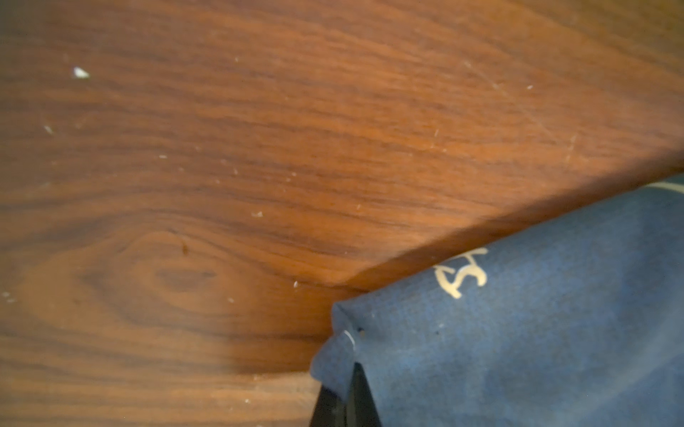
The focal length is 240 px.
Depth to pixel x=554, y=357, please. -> ~4.1 in.
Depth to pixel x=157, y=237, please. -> ~3.3 in.
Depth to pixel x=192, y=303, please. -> ~3.5 in.
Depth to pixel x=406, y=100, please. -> ~3.3 in.
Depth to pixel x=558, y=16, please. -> ~3.4 in.
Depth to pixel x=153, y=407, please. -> ~3.8 in.
